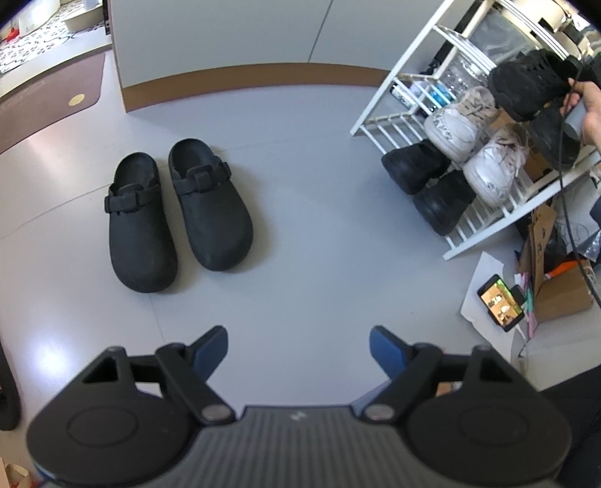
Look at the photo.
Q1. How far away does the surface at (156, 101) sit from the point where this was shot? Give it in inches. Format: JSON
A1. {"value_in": 21.3}

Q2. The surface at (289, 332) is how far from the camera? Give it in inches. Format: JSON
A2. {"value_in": 18.3}

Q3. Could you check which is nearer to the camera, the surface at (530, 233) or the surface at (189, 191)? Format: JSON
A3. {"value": "surface at (189, 191)"}

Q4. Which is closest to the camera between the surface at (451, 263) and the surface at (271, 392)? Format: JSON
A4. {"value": "surface at (271, 392)"}

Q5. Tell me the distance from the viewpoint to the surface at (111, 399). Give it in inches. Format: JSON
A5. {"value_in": 2.2}

